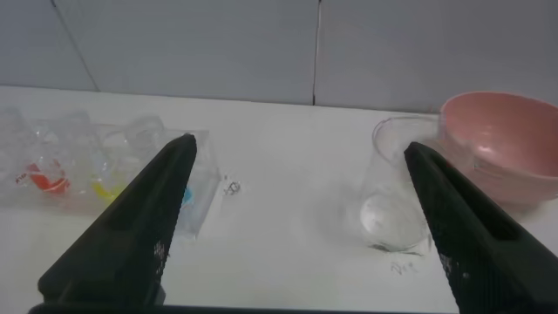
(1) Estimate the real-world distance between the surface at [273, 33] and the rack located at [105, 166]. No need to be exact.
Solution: About 0.27 m
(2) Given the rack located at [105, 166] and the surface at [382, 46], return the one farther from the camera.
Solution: The surface at [382, 46]
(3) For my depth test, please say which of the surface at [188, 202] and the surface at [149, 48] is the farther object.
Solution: The surface at [149, 48]
